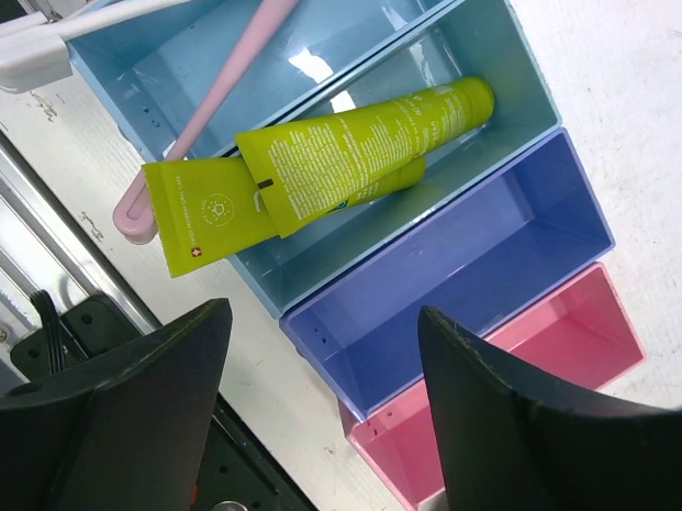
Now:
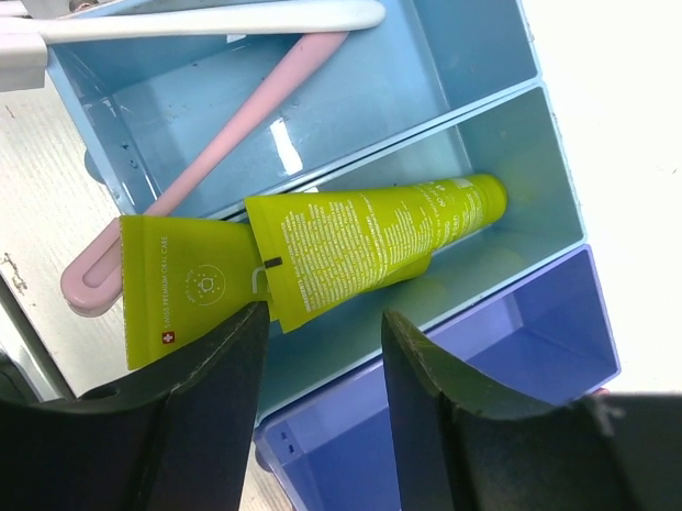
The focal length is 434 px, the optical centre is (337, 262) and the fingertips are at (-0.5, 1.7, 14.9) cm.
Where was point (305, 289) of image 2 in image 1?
[294, 202]
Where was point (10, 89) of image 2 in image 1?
[50, 82]
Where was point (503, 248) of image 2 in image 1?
[498, 145]
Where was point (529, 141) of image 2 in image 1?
[498, 36]
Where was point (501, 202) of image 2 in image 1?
[487, 101]
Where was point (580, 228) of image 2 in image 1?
[553, 113]
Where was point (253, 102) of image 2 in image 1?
[237, 52]
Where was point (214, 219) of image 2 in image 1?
[217, 156]
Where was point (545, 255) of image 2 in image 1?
[524, 142]
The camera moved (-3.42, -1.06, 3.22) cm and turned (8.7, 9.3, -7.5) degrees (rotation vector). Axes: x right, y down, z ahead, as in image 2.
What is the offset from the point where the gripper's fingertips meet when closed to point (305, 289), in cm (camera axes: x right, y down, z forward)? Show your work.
Same point in image 1: (294, 202)
Lens distortion: small
Without the rotation = (294, 202) rotated by (-8.7, -9.3, 7.5) degrees = (226, 258)
Shift in x = 226 - 305 = -79 px
Pixels from centre = 226 - 337 = -111 px
Depth = (focal length * move right - pixels from centre * move ahead) / shift = (434 * (-3.42) - (-111) * 3.22) / (-79) = (-1484.28 - (-357.42)) / (-79) = -1126.86 / (-79) = 14.3 cm
Right of the camera = (x - centre x) * depth / focal length = (305 - 337) * 14.3 / 434 = -1.1 cm
Down from the camera = (y - centre y) * depth / focal length = (289 - 262) * 14.3 / 434 = 0.9 cm
From the fingertips = (right, down, depth) - fingertips = (-1.1, 0.9, 14.3) - (-0.5, 1.7, 14.9) = (-0.6, -0.8, -0.6) cm
Would closing now pinch that exact spot? maybe
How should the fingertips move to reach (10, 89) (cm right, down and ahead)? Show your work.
Same point in image 1: (50, 82)
Lens distortion: small
Without the rotation = (50, 82) rotated by (-8.7, -9.3, 7.5) degrees = (-17, 96)
Shift in x = -17 - 10 = -27 px
Pixels from centre = -17 - 337 = -354 px
Depth = (focal length * move right - pixels from centre * move ahead) / shift = (434 * (-3.42) - (-354) * 3.22) / (-27) = (-1484.28 - (-1139.88)) / (-27) = -344.4 / (-27) = 12.8 cm
Right of the camera = (x - centre x) * depth / focal length = (10 - 337) * 12.8 / 434 = -9.6 cm
Down from the camera = (y - centre y) * depth / focal length = (89 - 262) * 12.8 / 434 = -5.1 cm
From the fingertips = (right, down, depth) - fingertips = (-9.6, -5.1, 12.8) - (-0.5, 1.7, 14.9) = (-9.1, -6.8, -2.1) cm
Would closing now pinch that exact spot? no
